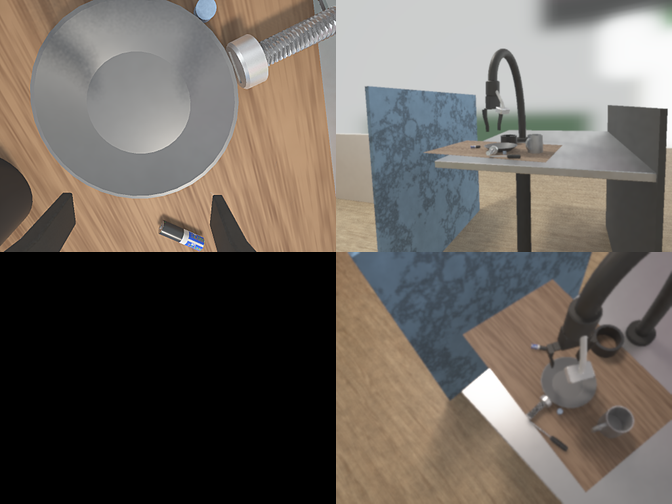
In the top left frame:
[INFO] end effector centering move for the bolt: Right: 9.2 cm, up: 8.5 cm
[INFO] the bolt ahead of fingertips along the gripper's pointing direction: 6.4 cm
